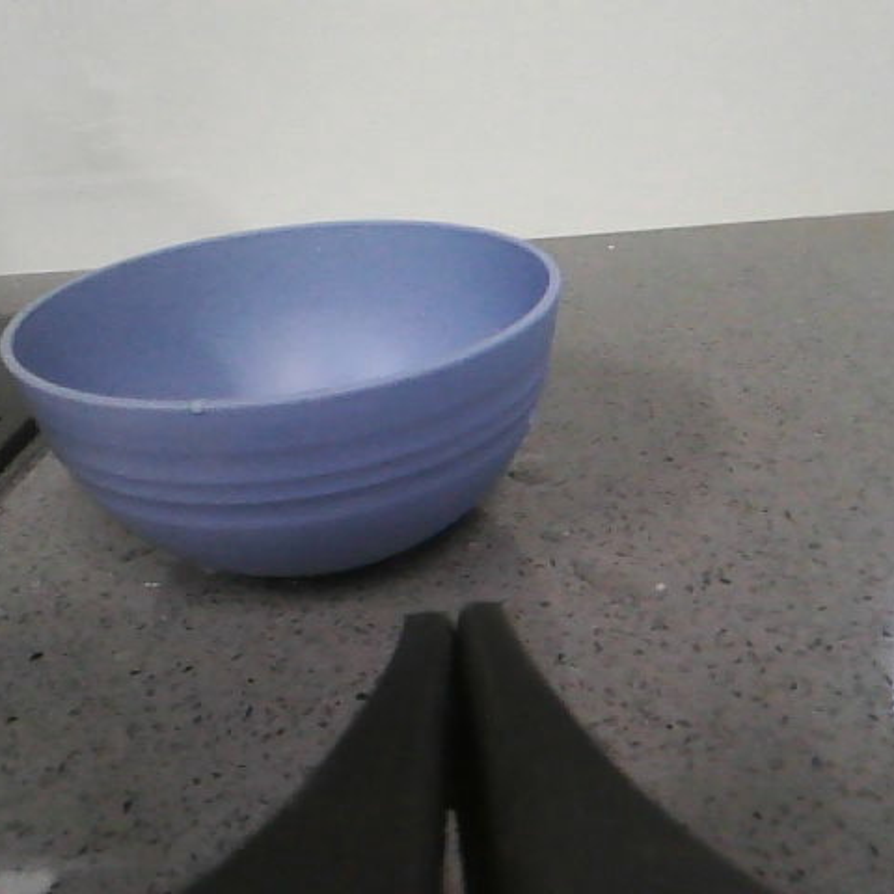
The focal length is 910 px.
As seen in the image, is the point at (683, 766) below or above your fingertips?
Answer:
below
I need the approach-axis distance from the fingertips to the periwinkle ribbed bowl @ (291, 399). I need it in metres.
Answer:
roughly 0.080 m
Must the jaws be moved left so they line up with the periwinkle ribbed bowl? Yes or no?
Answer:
yes
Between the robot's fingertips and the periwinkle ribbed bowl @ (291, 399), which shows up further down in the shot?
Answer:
the robot's fingertips
